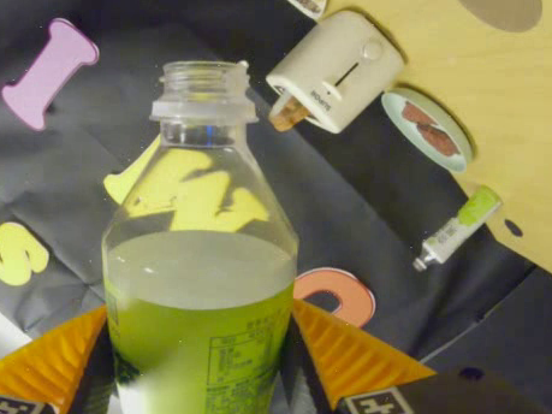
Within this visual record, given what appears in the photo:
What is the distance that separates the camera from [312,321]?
129 millimetres

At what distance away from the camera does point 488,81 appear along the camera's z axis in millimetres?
452

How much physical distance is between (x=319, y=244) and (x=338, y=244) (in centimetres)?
4.8

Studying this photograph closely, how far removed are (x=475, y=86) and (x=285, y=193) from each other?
0.49 meters

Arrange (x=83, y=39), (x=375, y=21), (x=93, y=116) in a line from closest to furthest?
(x=375, y=21), (x=83, y=39), (x=93, y=116)

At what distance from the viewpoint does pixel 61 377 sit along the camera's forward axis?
0.09 metres

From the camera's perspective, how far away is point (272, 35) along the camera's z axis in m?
0.74

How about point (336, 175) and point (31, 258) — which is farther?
point (31, 258)

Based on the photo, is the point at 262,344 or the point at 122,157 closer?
the point at 262,344

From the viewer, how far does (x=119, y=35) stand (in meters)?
0.71

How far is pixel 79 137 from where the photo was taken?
83.7 centimetres

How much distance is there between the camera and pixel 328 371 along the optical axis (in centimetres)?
10.0

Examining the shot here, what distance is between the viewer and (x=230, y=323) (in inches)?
3.98

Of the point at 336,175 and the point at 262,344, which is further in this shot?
the point at 336,175

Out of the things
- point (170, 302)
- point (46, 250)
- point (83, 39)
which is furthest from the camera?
point (46, 250)

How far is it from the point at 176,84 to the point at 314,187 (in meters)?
0.77

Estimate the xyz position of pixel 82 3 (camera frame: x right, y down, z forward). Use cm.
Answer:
(-41.6, -51.5, 66.5)

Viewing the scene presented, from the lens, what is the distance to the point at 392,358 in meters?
0.10

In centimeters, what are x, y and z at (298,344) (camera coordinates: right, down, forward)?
(0.9, 5.1, 11.7)

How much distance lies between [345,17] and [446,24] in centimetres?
16.4

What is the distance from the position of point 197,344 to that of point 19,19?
38.18 inches

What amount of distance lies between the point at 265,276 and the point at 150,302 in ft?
0.10

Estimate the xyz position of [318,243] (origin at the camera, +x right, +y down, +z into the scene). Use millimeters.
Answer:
(104, 103, 938)
